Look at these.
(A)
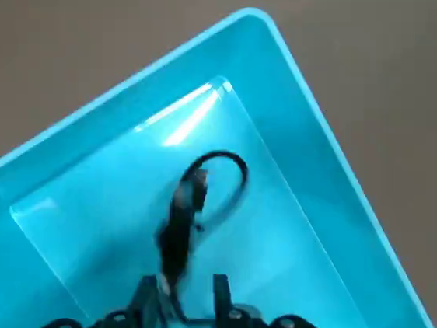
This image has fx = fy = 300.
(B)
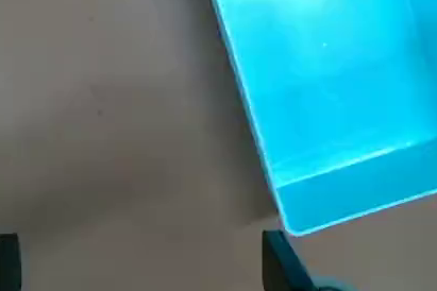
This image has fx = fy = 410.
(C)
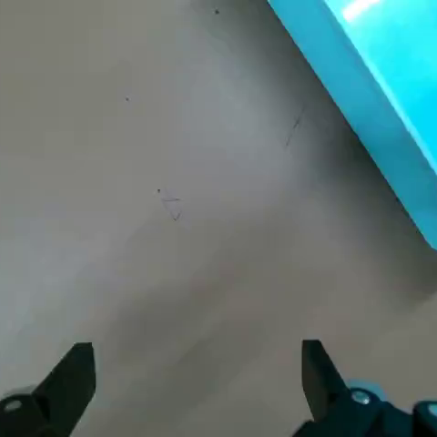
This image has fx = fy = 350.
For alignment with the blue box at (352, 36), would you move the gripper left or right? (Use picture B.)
right

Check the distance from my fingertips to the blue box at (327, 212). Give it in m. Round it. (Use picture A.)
about 0.13 meters

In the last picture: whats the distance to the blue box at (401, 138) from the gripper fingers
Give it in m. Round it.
about 0.17 meters

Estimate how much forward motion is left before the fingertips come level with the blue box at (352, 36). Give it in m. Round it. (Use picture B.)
about 0.34 meters

